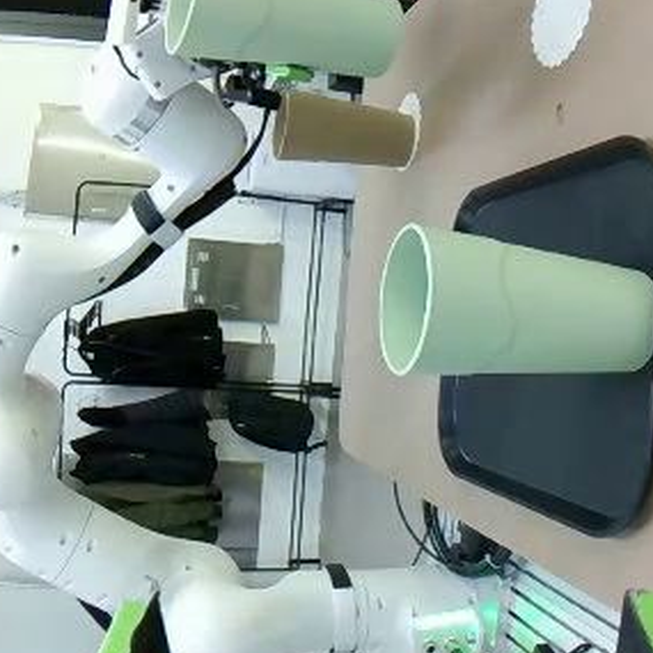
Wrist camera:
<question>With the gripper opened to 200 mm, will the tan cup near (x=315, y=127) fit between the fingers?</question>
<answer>yes</answer>
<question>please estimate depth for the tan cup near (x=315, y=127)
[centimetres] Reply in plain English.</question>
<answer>The z-distance from the camera to the tan cup near (x=315, y=127) is 90.2 cm.</answer>
